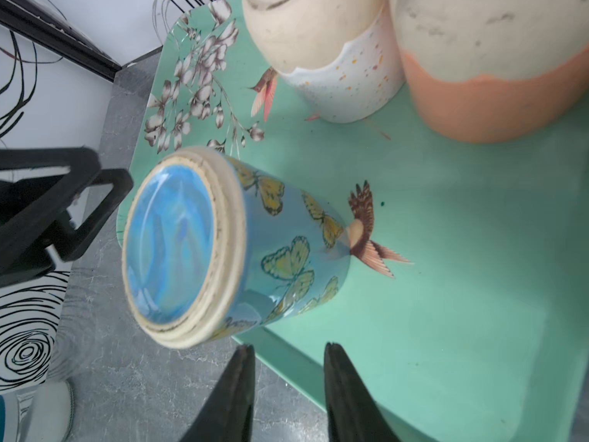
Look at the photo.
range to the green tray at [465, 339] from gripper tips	107 mm
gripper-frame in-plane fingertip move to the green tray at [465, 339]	right by 95 mm and down by 34 mm
